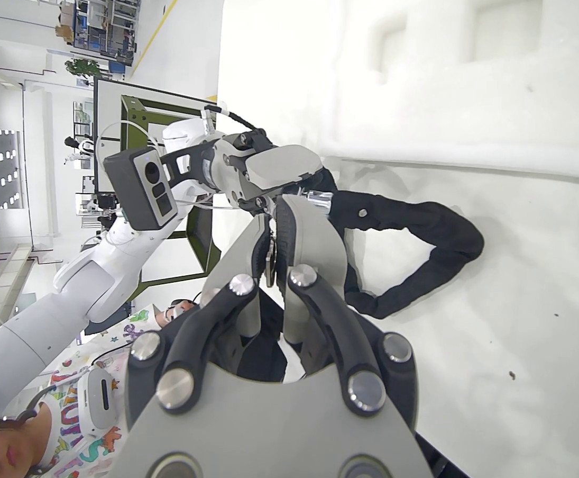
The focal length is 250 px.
**Which is further into the scene, the spot at pixel 389,465 or the spot at pixel 253,361? Format: JSON**
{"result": "spot at pixel 253,361"}

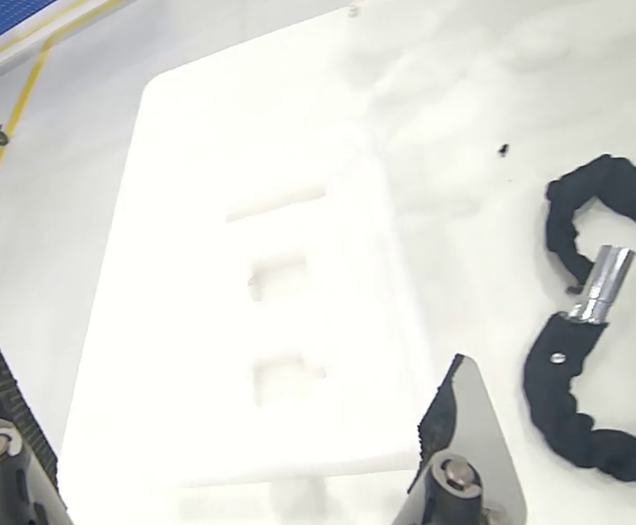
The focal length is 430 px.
**Which is further into the scene, the spot at pixel 367,438 or the spot at pixel 213,245? Format: JSON**
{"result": "spot at pixel 213,245"}

